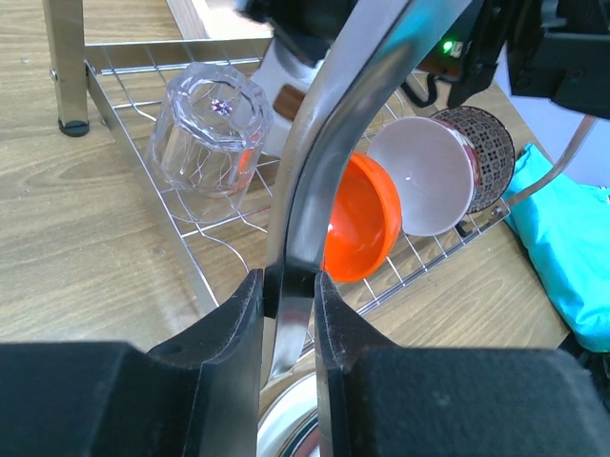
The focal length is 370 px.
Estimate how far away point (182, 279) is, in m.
0.316
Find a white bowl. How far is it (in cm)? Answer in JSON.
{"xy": [420, 152], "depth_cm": 34.0}
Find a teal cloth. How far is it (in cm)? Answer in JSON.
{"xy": [562, 224], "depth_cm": 56.9}
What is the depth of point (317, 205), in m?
0.116
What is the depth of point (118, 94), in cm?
36.0
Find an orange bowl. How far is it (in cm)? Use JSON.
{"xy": [365, 224], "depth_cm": 29.7}
